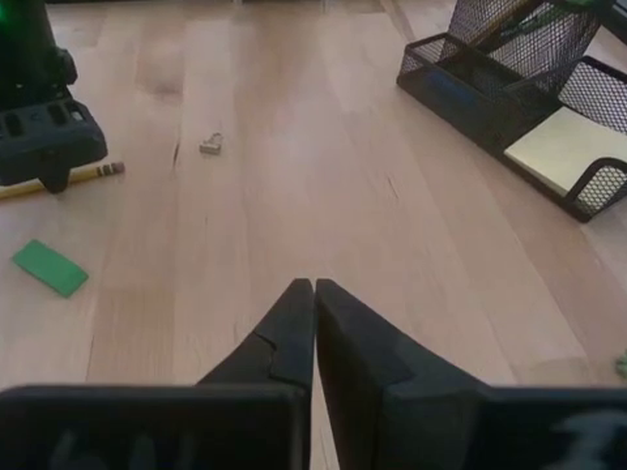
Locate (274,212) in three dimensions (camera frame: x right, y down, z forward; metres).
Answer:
(-0.028, -0.017, 0.304)

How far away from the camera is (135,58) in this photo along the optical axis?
41.8 centimetres

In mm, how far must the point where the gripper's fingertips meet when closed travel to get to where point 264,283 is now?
161

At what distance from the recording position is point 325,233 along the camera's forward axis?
0.30m

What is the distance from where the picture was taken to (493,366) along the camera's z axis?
0.809 ft

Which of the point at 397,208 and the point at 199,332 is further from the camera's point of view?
the point at 397,208

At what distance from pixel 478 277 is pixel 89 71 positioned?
39.6 centimetres

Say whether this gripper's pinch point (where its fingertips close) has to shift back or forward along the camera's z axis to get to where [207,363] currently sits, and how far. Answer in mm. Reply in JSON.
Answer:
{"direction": "forward", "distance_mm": 122}

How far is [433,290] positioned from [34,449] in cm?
26.0

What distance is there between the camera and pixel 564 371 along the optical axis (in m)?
0.25

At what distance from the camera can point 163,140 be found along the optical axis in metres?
0.34

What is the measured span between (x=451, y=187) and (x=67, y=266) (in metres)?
0.28

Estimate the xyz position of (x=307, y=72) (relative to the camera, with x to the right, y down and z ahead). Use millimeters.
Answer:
(-7, -161, 419)

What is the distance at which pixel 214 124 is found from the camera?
0.36 metres

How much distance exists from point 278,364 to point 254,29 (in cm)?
47.9

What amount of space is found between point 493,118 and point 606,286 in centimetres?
15.0

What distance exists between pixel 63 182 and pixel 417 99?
30.9cm

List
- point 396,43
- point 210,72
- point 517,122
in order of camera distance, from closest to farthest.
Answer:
point 517,122, point 210,72, point 396,43

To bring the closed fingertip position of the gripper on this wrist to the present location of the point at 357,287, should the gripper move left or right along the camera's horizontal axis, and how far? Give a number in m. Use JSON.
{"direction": "right", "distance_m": 0.026}

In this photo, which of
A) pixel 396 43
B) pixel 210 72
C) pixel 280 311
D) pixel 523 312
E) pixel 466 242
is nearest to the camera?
pixel 280 311

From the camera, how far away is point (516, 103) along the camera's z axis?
346mm

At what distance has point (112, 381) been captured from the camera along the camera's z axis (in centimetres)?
22.1

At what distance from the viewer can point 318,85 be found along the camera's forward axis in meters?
0.41

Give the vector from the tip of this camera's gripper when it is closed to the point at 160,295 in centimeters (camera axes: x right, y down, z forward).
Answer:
(-9.6, 2.0, 14.5)

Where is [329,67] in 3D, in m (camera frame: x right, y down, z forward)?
(0.016, -0.169, 0.428)

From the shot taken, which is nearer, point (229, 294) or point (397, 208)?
point (229, 294)
